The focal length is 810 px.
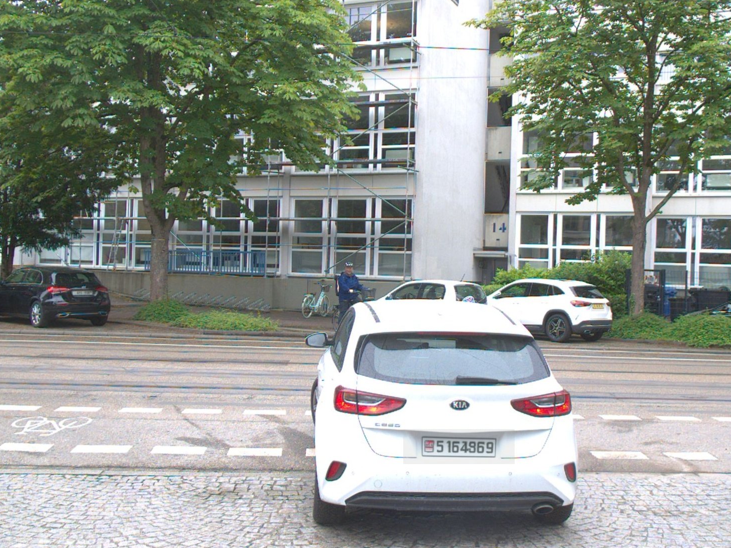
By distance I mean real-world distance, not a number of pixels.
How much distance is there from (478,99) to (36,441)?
29683 millimetres

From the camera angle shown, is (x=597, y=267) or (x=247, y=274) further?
(x=247, y=274)

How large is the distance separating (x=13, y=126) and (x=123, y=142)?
364 cm

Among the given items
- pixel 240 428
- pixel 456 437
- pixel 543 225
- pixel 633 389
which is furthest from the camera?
pixel 543 225

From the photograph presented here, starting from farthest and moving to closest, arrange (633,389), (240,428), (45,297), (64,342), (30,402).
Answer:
(45,297) → (64,342) → (633,389) → (30,402) → (240,428)

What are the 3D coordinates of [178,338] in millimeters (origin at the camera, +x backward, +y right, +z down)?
(-18727, -4315, 1423)

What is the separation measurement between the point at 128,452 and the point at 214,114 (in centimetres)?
1581

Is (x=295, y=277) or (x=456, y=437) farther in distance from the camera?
(x=295, y=277)

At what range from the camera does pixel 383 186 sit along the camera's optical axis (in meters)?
29.8

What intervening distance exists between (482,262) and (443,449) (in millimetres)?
31693

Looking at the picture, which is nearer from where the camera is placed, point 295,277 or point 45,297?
point 45,297

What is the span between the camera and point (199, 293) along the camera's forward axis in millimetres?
31016

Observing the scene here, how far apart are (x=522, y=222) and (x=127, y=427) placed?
29.4 metres

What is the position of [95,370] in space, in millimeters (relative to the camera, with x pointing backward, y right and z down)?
(-12250, -4055, 1380)

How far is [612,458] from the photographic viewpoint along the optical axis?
7.67 m

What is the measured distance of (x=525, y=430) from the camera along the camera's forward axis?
491cm

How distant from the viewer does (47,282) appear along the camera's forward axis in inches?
784

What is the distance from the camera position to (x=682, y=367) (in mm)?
14881

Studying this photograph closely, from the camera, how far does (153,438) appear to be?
8077 mm

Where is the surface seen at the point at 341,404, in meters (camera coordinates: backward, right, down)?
(-5.14, -0.16, 0.79)

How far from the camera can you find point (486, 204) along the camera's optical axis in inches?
1580

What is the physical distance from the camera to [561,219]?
3409 cm

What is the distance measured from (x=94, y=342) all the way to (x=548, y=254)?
72.4 feet
